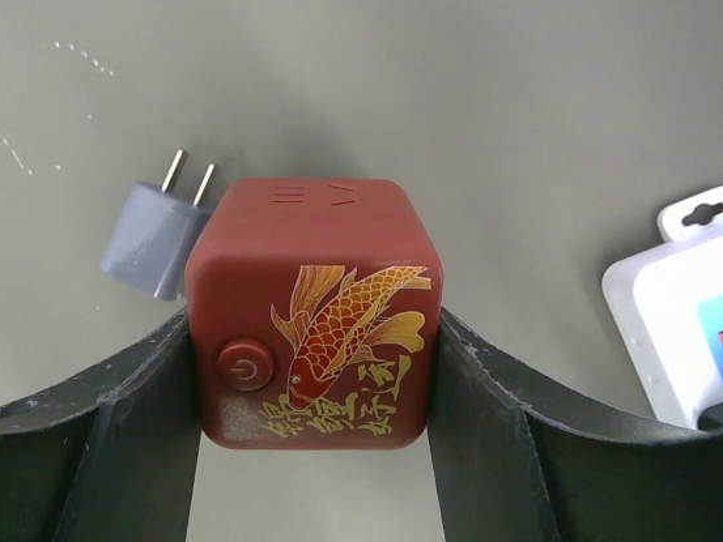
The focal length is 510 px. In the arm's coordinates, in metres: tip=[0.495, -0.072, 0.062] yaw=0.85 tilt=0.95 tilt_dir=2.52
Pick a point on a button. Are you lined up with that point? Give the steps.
Button: pixel (245, 359)
Spot straight below the gripper: (317, 312)
Offset right in the image ≈ -0.010 m
Offset up in the image ≈ -0.007 m
Image right, in the arm's axes = (cos(yaw), sin(yaw)) = (cos(0.85), sin(0.85)) = (0.660, 0.751)
Image up, in the arm's axes = (-sin(yaw), cos(yaw)) = (-0.751, 0.660)
Move = offset right · image right + offset up · image up = -0.010 · (0.660, 0.751) + (-0.007) · (-0.751, 0.660) = (-0.001, -0.012) m
Target = tip + move = (0.495, -0.072) + (-0.001, -0.012) = (0.494, -0.084) m
Length of the move = √((-0.001)² + (-0.012)²) = 0.012 m
Lined up (within 0.02 m)? 0.012 < 0.02, so yes
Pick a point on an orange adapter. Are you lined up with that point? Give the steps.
Orange adapter: pixel (314, 277)
Spot straight below the gripper: (317, 312)
Offset right in the image ≈ 0.006 m
Offset up in the image ≈ 0.010 m
Image right, in the arm's axes = (cos(yaw), sin(yaw)) = (cos(0.85), sin(0.85)) = (0.660, 0.751)
Image up, in the arm's axes = (-sin(yaw), cos(yaw)) = (-0.751, 0.660)
Move = offset right · image right + offset up · image up = 0.006 · (0.660, 0.751) + 0.010 · (-0.751, 0.660) = (-0.004, 0.011) m
Target = tip + move = (0.495, -0.072) + (-0.004, 0.011) = (0.491, -0.061) m
Length of the move = √((-0.004)² + 0.011²) = 0.012 m
Lined up (within 0.02 m)? 0.012 < 0.02, so yes
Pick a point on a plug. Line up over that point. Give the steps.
Plug: pixel (157, 229)
Spot straight below the gripper: (317, 312)
Offset right in the image ≈ -0.054 m
Offset up in the image ≈ 0.026 m
Image right, in the arm's axes = (cos(yaw), sin(yaw)) = (cos(0.85), sin(0.85)) = (0.660, 0.751)
Image up, in the arm's axes = (-sin(yaw), cos(yaw)) = (-0.751, 0.660)
Move = offset right · image right + offset up · image up = -0.054 · (0.660, 0.751) + 0.026 · (-0.751, 0.660) = (-0.055, -0.023) m
Target = tip + move = (0.495, -0.072) + (-0.055, -0.023) = (0.440, -0.095) m
Length of the move = √((-0.055)² + (-0.023)²) = 0.060 m
Lined up before the move (within 0.02 m)? 0.060 ≥ 0.02, so no
